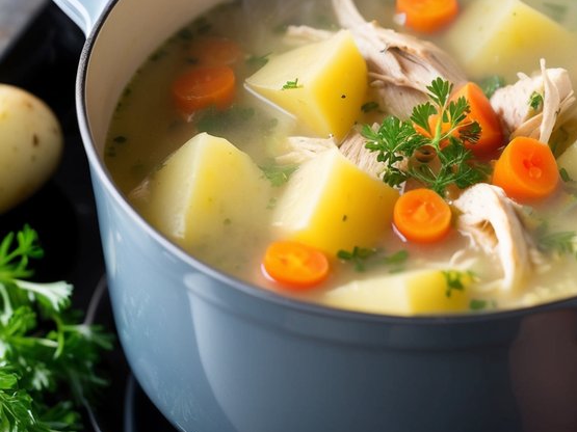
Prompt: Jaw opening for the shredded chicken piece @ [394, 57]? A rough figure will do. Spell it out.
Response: One inch.

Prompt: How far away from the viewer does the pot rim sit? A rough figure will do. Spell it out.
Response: Twenty-three inches.

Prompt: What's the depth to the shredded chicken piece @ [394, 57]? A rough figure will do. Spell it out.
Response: Twenty-nine inches.

